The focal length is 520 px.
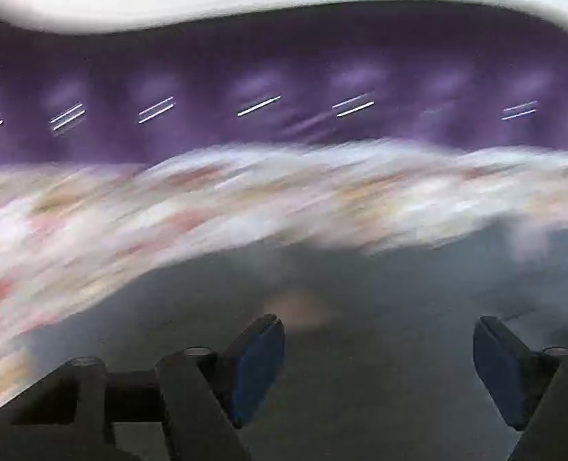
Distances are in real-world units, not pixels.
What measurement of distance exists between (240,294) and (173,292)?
0.038m

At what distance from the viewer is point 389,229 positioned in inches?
13.30

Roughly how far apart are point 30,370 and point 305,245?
0.594 feet

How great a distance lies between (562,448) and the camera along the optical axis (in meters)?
0.062

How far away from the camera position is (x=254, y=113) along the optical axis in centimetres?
46.5

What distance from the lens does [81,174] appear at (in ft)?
1.324

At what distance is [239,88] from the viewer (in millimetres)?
457

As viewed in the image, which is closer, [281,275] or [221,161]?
[281,275]

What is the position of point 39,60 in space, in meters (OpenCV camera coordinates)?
(-0.240, -0.155, 0.434)

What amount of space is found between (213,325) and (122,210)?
0.145 m

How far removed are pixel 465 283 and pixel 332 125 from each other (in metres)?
0.233

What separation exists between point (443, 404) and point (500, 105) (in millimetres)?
369

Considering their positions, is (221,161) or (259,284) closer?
(259,284)

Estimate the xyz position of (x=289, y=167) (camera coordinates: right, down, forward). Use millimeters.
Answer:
(4, -51, 417)

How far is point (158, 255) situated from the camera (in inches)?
12.51

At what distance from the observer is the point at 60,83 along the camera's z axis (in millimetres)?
443

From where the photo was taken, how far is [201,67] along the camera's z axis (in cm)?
45.1

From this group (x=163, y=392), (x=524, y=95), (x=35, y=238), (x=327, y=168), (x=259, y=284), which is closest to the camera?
(x=163, y=392)

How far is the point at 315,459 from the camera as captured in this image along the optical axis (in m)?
0.190

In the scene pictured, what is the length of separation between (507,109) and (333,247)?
11.31 inches

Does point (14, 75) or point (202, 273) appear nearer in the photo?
point (202, 273)

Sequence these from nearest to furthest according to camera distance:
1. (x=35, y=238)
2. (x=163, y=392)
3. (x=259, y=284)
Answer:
(x=163, y=392) < (x=259, y=284) < (x=35, y=238)

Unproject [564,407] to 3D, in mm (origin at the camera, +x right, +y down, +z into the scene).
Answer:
(45, 30, 72)
